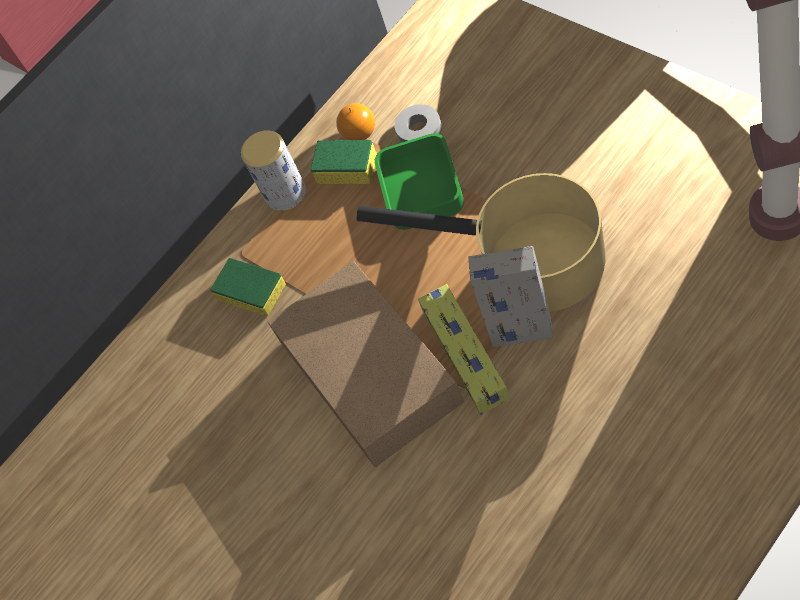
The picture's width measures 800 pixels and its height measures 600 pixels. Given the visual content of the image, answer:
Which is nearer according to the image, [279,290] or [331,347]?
[331,347]

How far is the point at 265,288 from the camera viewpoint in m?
1.864

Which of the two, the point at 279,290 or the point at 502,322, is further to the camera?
the point at 279,290

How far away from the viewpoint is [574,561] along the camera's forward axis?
158.7 cm

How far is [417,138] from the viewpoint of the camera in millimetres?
1938

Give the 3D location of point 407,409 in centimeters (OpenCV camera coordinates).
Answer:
(1.0, 14.3, 167.3)

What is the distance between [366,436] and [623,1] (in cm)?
191.1

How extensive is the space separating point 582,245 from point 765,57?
0.407m

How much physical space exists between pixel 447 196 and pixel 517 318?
286 millimetres

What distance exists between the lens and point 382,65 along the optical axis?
2073 mm

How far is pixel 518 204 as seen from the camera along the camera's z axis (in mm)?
1822

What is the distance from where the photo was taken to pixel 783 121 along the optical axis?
1.567m

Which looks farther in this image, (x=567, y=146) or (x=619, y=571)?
(x=567, y=146)

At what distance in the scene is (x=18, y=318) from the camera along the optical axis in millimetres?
2062

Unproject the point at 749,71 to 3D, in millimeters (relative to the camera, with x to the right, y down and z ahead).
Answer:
(825, -539, 3027)

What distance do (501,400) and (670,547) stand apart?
0.963 ft

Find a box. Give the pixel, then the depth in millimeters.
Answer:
[366,363], 1722 millimeters

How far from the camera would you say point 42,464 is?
1.833m
